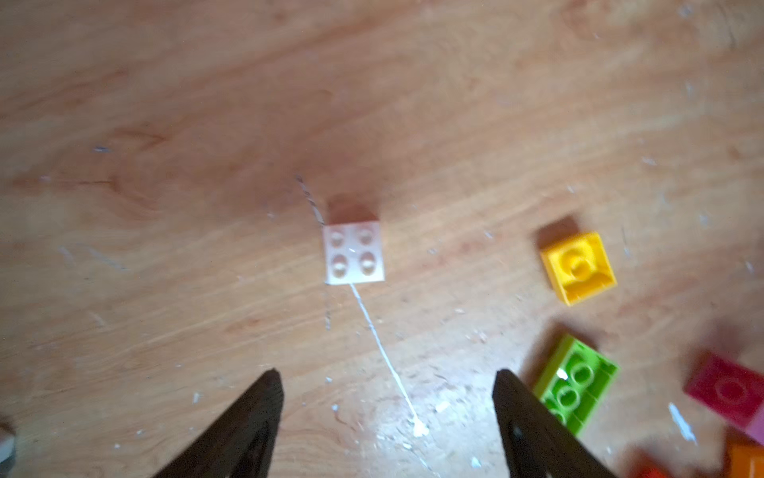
**Should the gripper move to the right or to the left in order to line up with the small yellow lego brick near [577, 263]?**
right

**To line up sideways with the green brick near [579, 374], should the gripper move to the left or to the right?**
right

**I need the image direction: is the green brick near [579, 374] up or down from the small yellow lego brick near [577, 263] in this shot?**
down

**After a forward step of 2 in, would the gripper's fingertips sit beyond the small yellow lego brick near [577, 263]? (yes/no)**
no

